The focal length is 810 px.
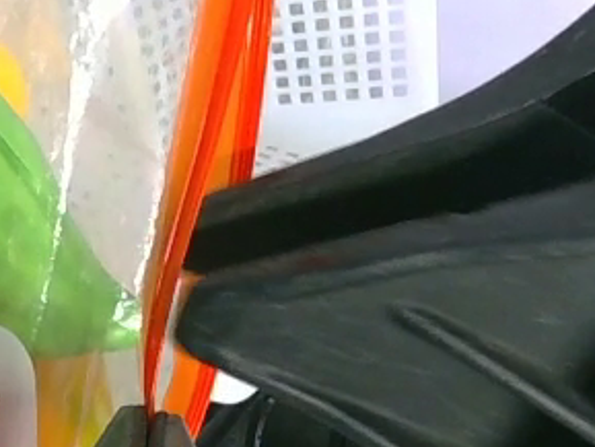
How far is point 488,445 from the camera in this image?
5.84 inches

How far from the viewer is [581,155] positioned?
160 millimetres

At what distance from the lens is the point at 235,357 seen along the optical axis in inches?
5.16

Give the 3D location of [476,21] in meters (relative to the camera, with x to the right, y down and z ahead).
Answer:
(0.136, -0.154, 0.676)

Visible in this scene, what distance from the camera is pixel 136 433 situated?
12.3 cm

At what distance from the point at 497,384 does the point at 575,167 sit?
0.148 feet

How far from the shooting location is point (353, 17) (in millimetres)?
473

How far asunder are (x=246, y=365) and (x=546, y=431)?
0.06m

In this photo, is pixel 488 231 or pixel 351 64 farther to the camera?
pixel 351 64

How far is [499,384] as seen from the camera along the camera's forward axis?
0.463 feet

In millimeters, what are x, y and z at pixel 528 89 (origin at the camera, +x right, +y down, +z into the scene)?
(42, -24, 161)

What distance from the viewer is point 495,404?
0.14 meters

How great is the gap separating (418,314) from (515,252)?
0.02 metres

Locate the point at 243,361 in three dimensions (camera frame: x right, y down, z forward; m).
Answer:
(-0.009, 0.023, 0.132)

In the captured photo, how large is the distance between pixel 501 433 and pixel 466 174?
0.05 metres

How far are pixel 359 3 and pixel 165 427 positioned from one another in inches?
14.87

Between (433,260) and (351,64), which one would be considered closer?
(433,260)

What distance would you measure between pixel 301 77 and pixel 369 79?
39mm

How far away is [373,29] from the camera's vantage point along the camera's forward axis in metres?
0.47

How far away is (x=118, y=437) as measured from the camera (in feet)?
0.39
